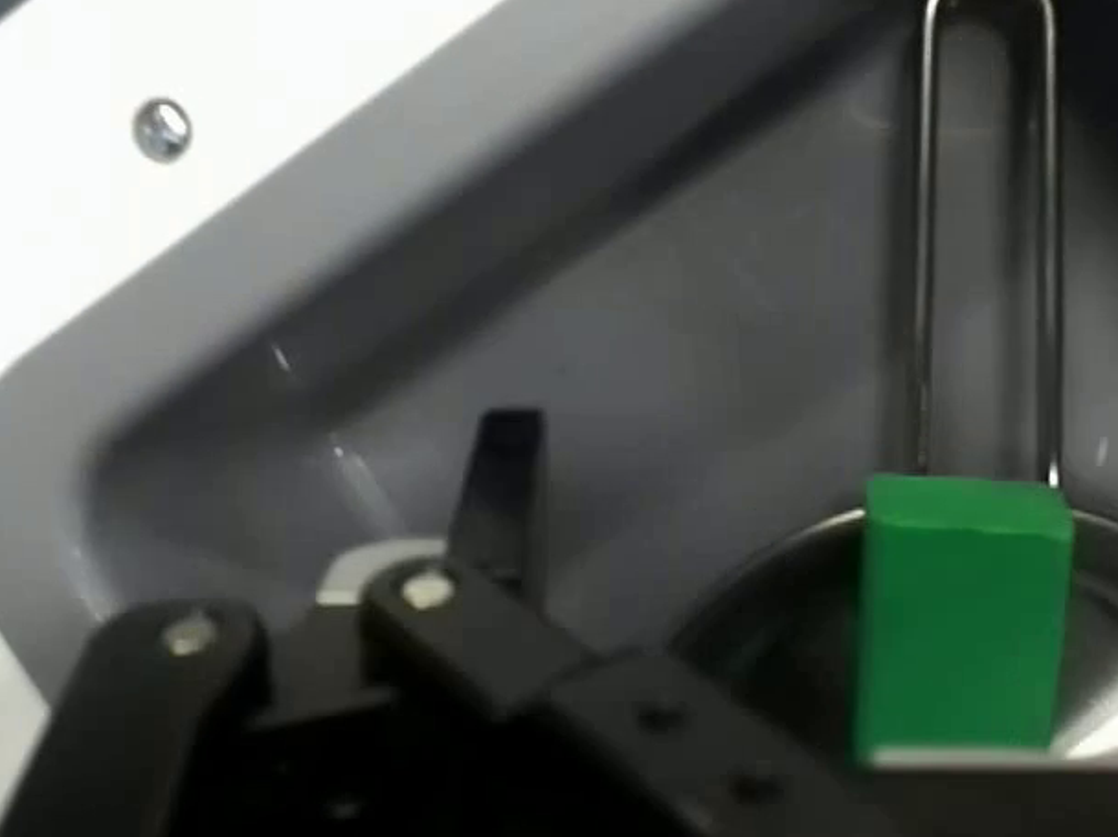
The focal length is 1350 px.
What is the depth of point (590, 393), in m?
0.236
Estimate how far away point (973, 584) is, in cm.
19.6
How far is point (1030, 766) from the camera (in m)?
0.098
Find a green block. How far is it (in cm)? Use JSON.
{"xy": [966, 535], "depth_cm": 19.5}
